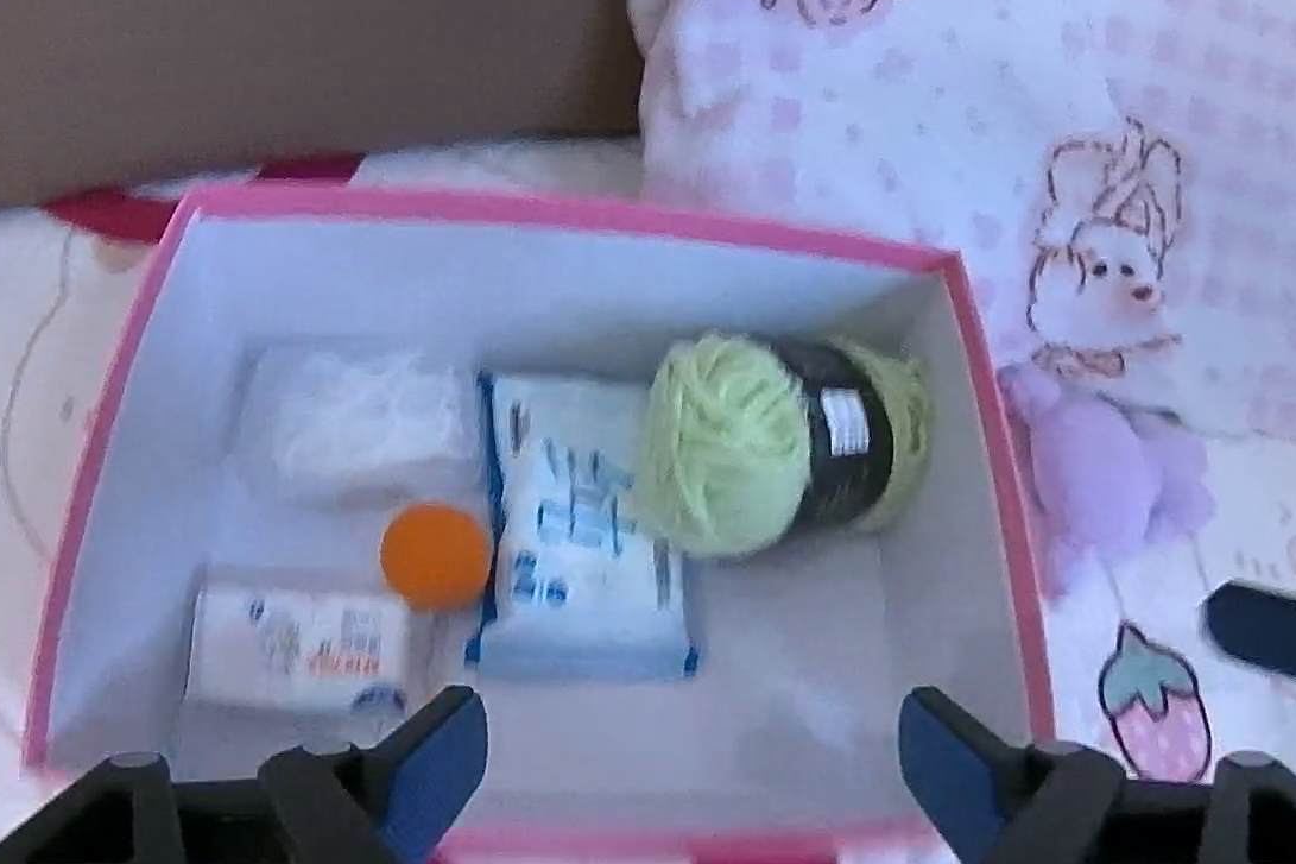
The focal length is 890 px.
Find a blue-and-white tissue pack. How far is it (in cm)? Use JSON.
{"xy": [586, 536], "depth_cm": 32.9}
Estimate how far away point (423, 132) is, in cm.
39.7
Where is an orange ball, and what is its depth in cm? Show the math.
Pixel: (434, 556)
Edge pixels: (379, 555), (490, 558)
Apparent size = sqrt((490 - 379)**2 + (558 - 555)**2) = 111 px
Actual size ~ 4.0 cm
Depth = focal length * actual size / apparent size = 890 * 4.0 / 111 = 32.1 cm
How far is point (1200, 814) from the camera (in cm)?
8.1
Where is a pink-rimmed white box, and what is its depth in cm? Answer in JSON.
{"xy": [544, 212], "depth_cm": 29.0}
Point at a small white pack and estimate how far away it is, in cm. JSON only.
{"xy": [301, 649], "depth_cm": 28.8}
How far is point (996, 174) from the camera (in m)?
0.338
